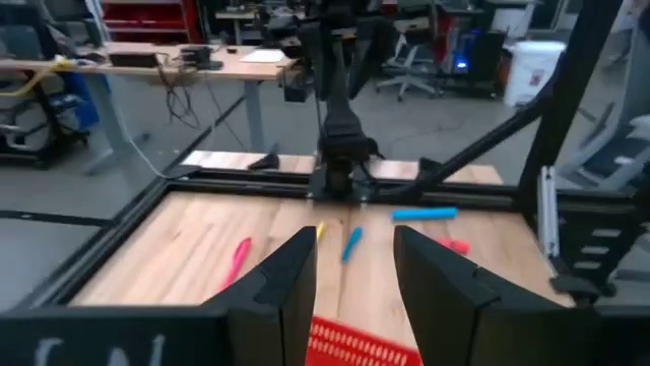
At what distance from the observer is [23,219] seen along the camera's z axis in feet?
6.669

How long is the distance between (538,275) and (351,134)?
14.86 inches

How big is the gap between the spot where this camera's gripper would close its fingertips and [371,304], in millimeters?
392

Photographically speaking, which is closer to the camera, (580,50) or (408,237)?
(408,237)

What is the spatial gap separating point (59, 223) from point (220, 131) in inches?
54.33

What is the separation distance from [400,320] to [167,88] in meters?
1.934

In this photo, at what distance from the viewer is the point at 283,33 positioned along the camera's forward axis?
0.374 metres

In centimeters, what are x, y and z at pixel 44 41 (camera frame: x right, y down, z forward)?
(-174.1, -88.7, 200.0)

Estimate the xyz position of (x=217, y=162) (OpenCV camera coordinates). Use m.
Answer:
(-0.268, -0.057, 0.802)

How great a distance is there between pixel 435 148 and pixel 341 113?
238.1 cm

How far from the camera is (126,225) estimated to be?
593mm

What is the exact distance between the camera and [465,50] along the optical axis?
376.3 centimetres

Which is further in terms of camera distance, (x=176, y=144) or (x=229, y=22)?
(x=229, y=22)

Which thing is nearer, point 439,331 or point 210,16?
point 439,331

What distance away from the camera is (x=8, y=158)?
98.90 inches

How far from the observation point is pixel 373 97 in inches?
153.53

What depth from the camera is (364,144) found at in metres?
0.600

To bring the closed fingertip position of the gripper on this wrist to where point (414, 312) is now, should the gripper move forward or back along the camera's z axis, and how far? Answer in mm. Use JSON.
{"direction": "back", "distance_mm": 22}

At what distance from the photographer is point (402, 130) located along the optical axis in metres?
3.098

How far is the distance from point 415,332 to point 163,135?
3.301 metres

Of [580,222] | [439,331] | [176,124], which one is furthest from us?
[176,124]

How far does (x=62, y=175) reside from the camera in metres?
2.424

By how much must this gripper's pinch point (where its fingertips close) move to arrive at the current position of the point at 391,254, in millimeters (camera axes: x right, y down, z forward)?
(97, 96, 440)

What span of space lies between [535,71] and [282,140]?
267.5 cm

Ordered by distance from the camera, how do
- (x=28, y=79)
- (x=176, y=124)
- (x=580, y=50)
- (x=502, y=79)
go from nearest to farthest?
(x=580, y=50) < (x=28, y=79) < (x=176, y=124) < (x=502, y=79)

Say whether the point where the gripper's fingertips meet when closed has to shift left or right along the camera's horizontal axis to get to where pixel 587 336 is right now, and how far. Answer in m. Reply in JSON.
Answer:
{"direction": "right", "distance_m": 0.020}

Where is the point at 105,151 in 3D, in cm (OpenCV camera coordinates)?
(-182.1, -27.6, 266.7)
